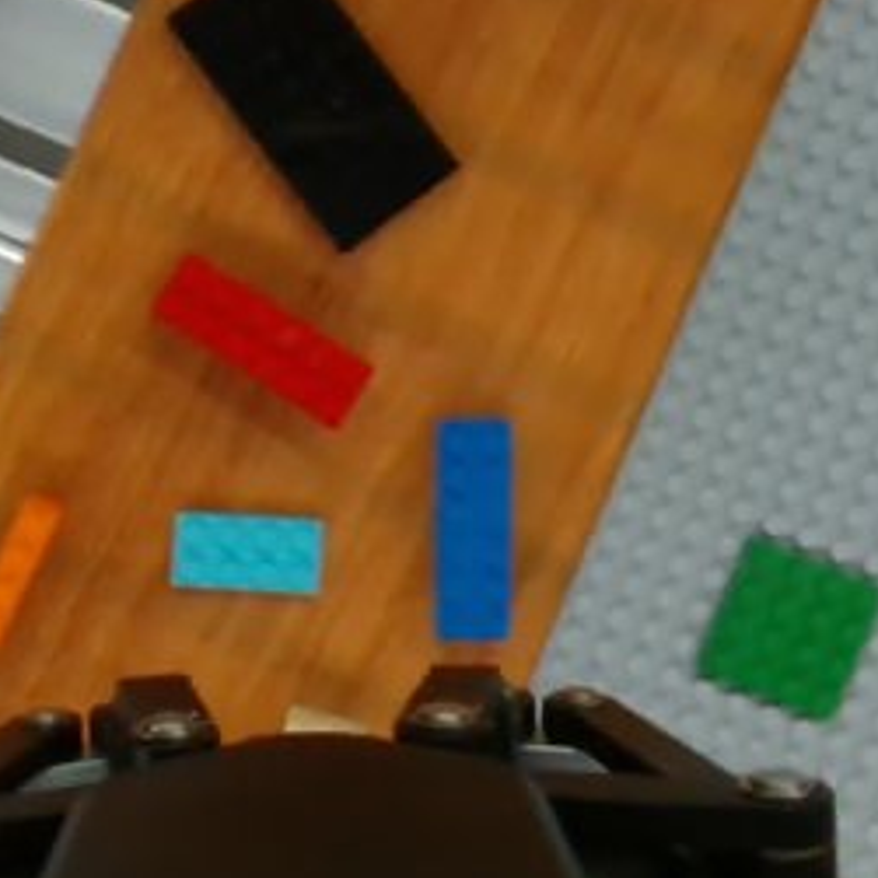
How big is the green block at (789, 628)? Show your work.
Actual size ≈ 3.3 cm
Edge pixels: (720, 601), (857, 656)
Apparent size = √((857 − 720)² + (656 − 601)²) = 148 px
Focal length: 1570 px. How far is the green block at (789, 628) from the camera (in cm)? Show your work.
Distance = focal length × actual size ÷ apparent size = 1570 × 3.3 ÷ 148 = 35.0 cm
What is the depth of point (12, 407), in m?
0.34
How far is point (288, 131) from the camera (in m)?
0.34
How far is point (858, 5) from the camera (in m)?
0.34
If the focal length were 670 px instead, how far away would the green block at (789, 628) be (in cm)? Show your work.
Distance = focal length × actual size ÷ apparent size = 670 × 3.3 ÷ 148 = 14.9 cm
